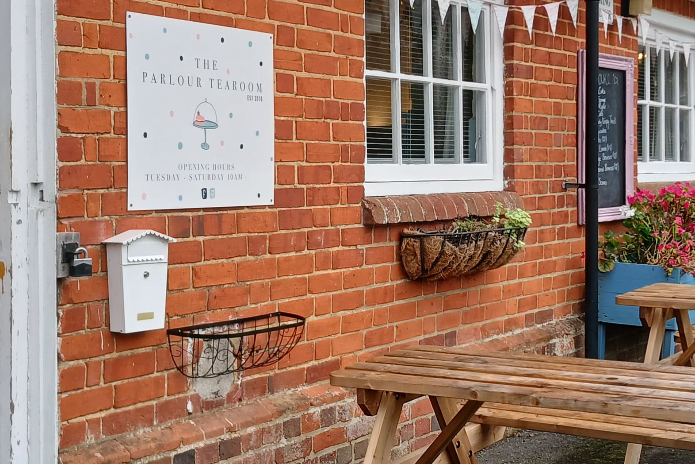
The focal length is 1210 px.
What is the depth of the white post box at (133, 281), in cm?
388.1
